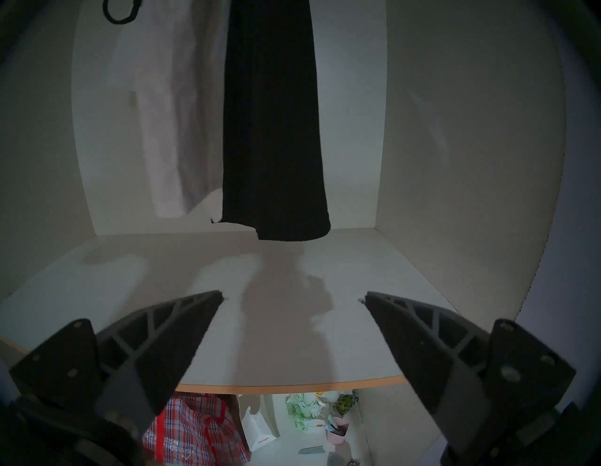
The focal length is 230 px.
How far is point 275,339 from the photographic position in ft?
1.115

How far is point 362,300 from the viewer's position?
0.421 metres

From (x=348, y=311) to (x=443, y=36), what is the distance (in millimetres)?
543

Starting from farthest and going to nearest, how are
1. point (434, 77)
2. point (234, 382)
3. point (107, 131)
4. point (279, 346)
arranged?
point (107, 131) > point (434, 77) > point (279, 346) > point (234, 382)

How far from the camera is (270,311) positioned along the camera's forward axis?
0.398 m

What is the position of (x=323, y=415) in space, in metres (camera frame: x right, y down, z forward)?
(0.101, 0.684, 0.764)

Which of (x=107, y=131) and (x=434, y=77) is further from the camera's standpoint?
(x=107, y=131)

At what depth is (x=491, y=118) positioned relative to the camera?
0.281m

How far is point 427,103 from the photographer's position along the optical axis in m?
0.437

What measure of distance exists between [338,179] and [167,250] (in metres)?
0.545

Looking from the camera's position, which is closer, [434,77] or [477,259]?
[477,259]

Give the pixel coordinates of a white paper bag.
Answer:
[260, 429]

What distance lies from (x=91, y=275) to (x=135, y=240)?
0.208 metres

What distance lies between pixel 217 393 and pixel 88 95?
2.878 ft

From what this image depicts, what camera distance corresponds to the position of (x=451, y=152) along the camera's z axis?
1.253ft

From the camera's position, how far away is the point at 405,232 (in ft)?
1.850

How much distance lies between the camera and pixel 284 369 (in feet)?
0.952

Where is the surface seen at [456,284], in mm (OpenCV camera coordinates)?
(292, 97, 387)
